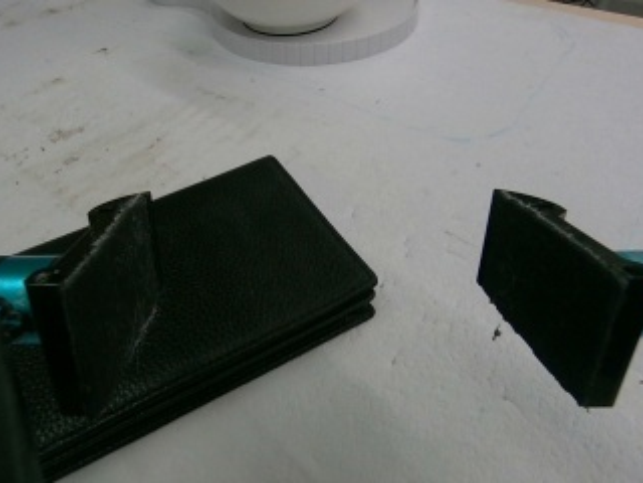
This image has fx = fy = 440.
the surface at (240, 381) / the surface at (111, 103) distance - 22 centimetres.
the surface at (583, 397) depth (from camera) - 8 centimetres.
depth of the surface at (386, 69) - 30 centimetres.
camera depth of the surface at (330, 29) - 32 centimetres.
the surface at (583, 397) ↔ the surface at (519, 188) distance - 16 centimetres.
